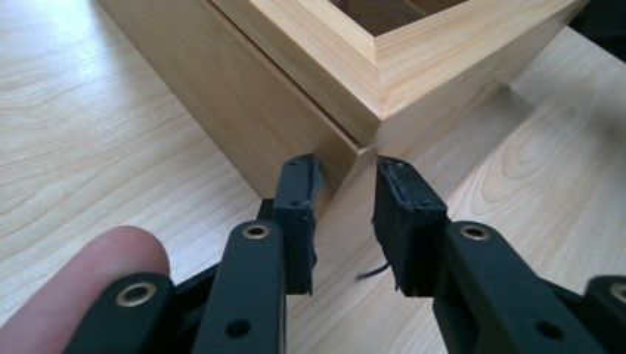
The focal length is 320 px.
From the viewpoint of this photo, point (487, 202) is 0.19m away.
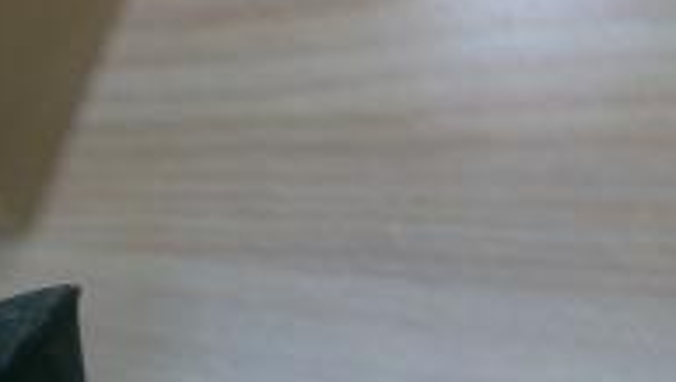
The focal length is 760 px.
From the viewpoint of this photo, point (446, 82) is 0.15m away.
